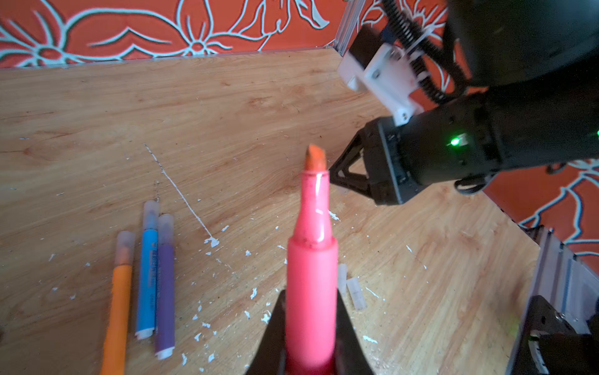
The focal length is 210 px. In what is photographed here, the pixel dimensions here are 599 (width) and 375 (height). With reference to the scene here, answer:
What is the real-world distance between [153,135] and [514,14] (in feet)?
1.288

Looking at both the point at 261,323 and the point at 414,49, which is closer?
the point at 414,49

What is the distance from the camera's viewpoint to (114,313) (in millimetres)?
192

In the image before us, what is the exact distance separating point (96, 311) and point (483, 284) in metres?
0.519

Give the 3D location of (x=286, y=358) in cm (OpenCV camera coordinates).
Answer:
(-0.6, 5.2, 6.6)

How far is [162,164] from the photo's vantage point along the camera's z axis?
297 mm

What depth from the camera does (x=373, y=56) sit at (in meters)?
0.187

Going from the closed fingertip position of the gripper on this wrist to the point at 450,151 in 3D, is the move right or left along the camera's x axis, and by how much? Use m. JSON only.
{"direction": "right", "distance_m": 0.104}

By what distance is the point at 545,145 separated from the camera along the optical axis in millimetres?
117

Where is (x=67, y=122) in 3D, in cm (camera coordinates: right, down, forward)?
(-32.7, -7.5, 28.9)

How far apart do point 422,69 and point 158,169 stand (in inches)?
13.05

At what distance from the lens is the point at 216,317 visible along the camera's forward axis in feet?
0.734

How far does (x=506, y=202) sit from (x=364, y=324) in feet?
1.717

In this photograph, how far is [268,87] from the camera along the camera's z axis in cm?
46.3

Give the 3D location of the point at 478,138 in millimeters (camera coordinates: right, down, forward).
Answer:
(113, -25, 137)

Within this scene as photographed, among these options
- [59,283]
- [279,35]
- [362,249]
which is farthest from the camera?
[279,35]

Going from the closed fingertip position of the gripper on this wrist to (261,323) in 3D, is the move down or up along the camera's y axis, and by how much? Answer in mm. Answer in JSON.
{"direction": "down", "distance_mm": 97}

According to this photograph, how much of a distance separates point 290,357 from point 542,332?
0.476m

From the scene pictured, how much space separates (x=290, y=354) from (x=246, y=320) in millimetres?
202

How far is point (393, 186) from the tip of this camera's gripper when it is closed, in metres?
0.107

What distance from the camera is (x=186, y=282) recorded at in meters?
0.233

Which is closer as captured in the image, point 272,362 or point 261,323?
point 272,362

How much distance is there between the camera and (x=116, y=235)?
0.777 feet

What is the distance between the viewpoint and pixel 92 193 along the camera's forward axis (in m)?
0.252

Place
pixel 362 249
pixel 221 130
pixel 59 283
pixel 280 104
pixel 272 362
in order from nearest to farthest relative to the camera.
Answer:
pixel 272 362, pixel 59 283, pixel 362 249, pixel 221 130, pixel 280 104

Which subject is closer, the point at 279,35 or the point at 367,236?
the point at 367,236

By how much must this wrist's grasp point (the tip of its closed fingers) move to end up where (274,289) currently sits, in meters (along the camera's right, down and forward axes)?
(-0.036, 0.073, 0.161)
